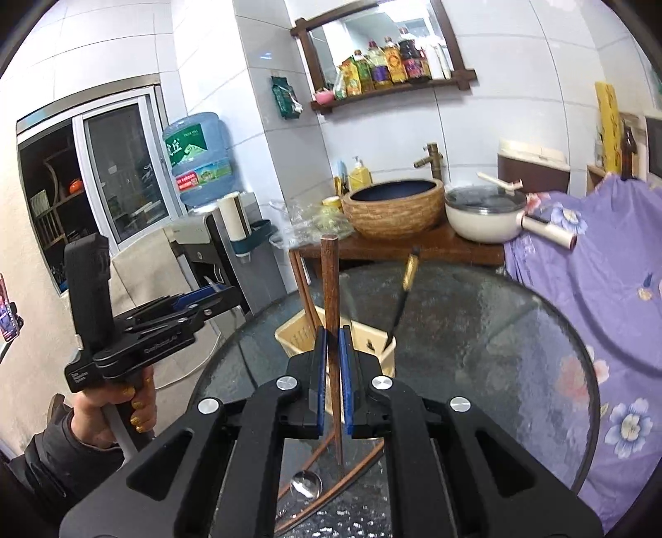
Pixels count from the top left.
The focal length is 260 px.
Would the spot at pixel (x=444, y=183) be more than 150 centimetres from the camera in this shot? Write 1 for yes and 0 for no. 0
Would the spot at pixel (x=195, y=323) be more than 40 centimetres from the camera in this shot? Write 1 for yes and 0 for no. 0
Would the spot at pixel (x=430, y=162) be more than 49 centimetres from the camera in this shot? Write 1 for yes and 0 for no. 1
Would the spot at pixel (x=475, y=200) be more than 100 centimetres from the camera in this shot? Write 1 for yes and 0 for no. 0
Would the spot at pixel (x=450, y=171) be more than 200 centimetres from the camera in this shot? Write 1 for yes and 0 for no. 0
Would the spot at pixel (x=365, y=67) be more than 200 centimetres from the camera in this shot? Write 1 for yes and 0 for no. 0
